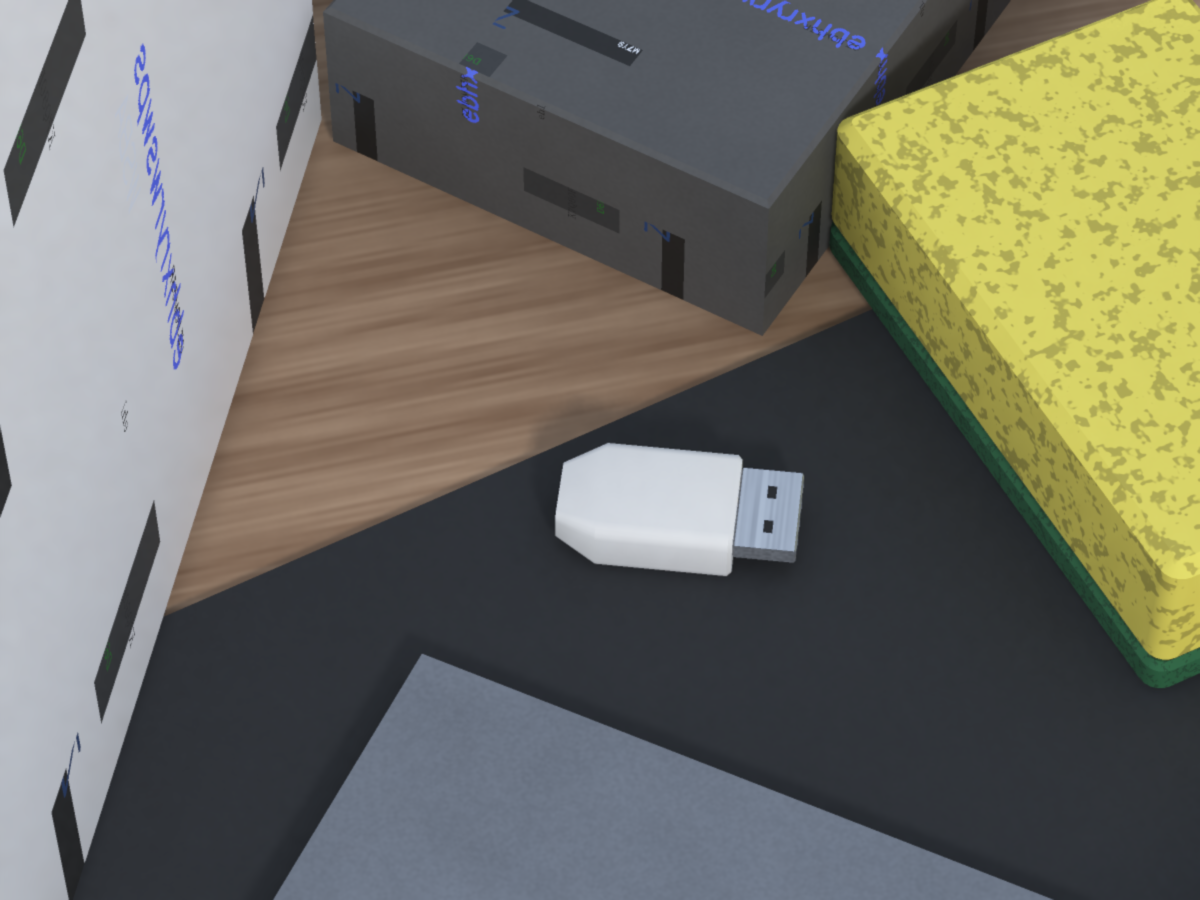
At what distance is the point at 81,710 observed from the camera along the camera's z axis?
20.55 inches

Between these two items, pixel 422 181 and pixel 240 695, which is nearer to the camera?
pixel 240 695

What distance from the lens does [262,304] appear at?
597 millimetres

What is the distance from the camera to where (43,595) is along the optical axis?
493 mm

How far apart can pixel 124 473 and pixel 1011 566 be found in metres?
0.130

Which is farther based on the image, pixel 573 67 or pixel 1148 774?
pixel 573 67

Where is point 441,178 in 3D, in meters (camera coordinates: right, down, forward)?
(-0.024, -0.042, 0.610)

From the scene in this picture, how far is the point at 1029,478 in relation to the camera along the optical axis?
22.24 inches

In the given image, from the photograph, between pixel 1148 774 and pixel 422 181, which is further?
pixel 422 181

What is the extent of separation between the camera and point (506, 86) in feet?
1.923

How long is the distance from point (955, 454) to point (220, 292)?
0.110m

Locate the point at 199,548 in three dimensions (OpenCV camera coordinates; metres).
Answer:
(-0.058, 0.014, 0.572)

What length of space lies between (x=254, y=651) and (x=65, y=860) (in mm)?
48

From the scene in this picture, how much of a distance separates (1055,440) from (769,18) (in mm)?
85

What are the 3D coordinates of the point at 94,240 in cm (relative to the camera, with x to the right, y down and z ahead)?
(-6.3, -2.6, 49.2)

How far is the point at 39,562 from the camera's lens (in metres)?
0.489

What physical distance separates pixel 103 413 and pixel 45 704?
38mm

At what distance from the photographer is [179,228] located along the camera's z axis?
1.758 feet

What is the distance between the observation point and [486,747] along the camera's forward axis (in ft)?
1.785

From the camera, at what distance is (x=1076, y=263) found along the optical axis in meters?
0.565

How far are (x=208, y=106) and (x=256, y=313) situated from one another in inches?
2.29
